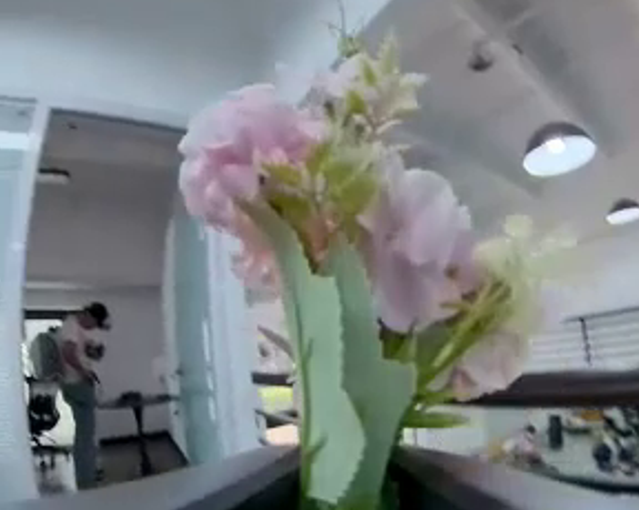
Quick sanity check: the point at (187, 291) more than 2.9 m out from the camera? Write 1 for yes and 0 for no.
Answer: 0
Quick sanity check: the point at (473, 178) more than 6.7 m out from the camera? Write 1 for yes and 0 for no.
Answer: 0
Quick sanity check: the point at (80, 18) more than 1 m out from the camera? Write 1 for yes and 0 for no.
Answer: 1
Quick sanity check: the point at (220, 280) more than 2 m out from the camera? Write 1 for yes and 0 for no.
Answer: 0
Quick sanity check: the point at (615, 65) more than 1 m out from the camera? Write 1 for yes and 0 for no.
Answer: 1
